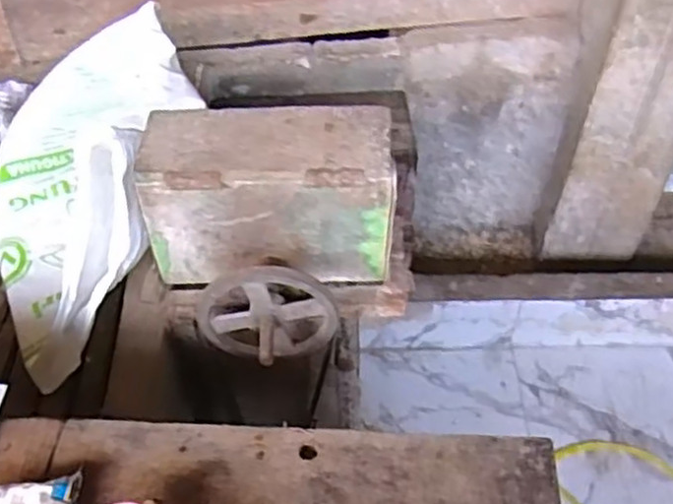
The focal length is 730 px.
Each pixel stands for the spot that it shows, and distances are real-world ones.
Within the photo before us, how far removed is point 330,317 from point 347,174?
0.683 ft

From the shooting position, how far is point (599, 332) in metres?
1.796

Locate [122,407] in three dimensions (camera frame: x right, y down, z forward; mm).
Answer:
(-332, 241, 1097)

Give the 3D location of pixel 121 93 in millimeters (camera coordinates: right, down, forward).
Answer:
(-441, -321, 1493)

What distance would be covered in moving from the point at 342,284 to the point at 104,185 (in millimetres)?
410

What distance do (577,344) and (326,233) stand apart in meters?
1.004

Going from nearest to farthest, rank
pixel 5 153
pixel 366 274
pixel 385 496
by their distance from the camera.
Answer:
pixel 385 496
pixel 366 274
pixel 5 153

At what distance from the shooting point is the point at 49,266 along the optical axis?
4.205 ft

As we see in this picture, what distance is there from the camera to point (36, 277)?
1.273m

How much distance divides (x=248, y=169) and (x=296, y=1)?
0.868 meters

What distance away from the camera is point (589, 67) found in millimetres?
1694

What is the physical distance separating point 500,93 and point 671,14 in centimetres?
40.8

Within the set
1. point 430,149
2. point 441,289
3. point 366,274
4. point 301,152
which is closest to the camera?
point 301,152

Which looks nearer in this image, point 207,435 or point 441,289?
point 207,435

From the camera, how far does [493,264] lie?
7.022ft

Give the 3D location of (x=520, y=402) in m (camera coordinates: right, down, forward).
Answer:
(0.437, 0.363, 1.761)

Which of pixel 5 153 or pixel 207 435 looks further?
pixel 5 153

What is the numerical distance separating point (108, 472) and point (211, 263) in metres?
0.415

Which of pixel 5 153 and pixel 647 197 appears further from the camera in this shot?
pixel 647 197

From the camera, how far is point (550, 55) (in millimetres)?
1781

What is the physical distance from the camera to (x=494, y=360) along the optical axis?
1.832 m

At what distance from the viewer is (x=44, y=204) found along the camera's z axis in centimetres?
133.6

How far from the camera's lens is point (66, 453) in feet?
2.514
